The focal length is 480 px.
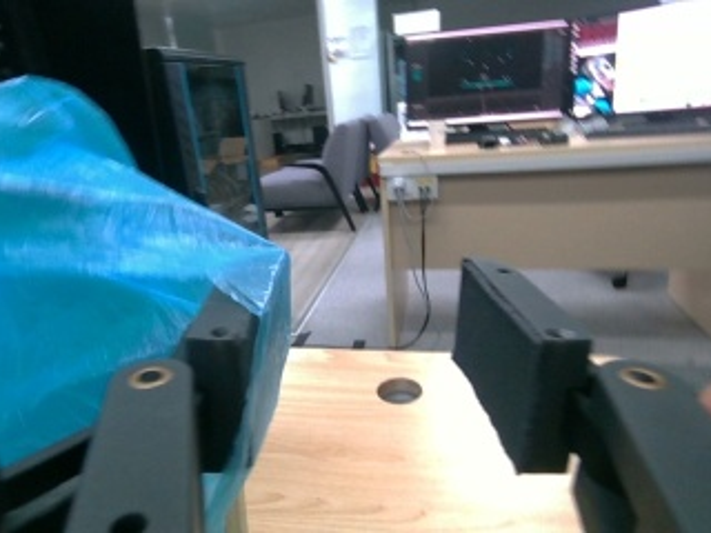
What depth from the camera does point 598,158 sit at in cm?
153.9

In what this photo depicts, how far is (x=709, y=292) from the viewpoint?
1.884m

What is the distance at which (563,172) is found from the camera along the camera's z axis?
1589mm

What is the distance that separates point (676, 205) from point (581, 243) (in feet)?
0.965

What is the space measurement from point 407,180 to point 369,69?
3.707 m

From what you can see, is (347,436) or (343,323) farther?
(343,323)

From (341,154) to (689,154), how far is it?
7.623 feet

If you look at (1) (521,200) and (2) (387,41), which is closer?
(1) (521,200)

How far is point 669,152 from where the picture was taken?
4.916 ft

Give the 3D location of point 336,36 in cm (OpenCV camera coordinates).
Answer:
(-19.7, -232.8, 486.2)

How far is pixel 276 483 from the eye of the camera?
419 millimetres

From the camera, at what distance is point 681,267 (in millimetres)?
1651

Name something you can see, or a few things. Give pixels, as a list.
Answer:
- film [25, 289]

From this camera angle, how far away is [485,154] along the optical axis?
5.250ft

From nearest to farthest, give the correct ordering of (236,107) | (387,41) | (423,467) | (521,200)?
(423,467), (521,200), (236,107), (387,41)

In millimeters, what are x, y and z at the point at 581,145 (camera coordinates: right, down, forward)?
(707, -382, 1557)

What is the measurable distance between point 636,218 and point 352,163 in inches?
93.25

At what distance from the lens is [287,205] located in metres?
3.449
